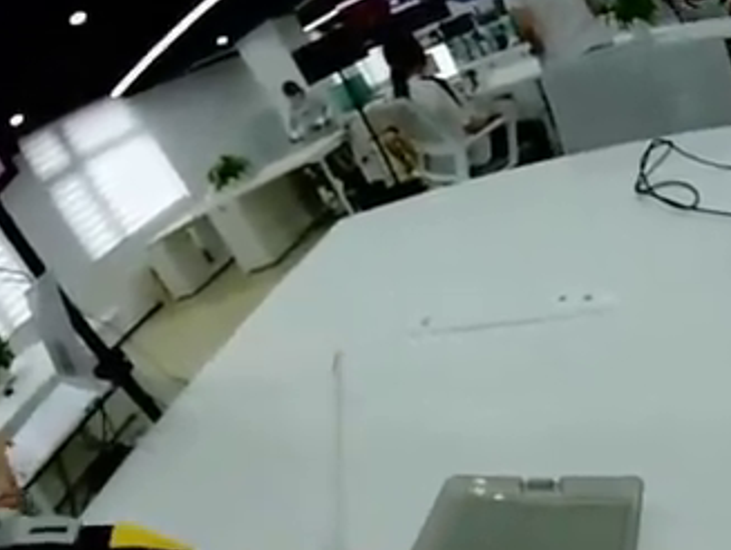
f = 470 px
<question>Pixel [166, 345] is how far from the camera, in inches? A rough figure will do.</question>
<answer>147</answer>
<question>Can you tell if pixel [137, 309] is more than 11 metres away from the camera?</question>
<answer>No.</answer>
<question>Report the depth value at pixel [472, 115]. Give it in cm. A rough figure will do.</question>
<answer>208</answer>
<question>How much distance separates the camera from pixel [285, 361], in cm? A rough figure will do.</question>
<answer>76</answer>
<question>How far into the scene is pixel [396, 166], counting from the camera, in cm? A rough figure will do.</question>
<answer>412</answer>
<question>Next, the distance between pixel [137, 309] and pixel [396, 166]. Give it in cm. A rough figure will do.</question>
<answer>318</answer>
